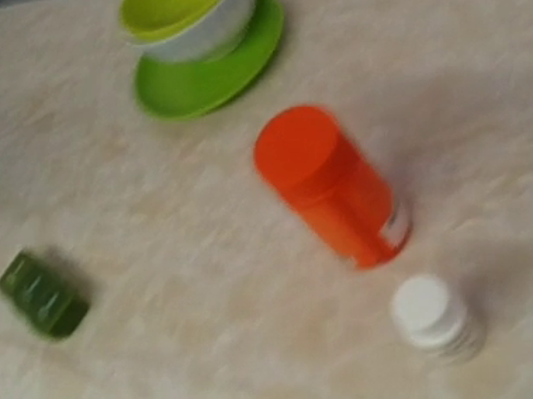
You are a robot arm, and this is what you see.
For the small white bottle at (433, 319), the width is 0.03m.
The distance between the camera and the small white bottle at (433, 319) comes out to 0.33m.
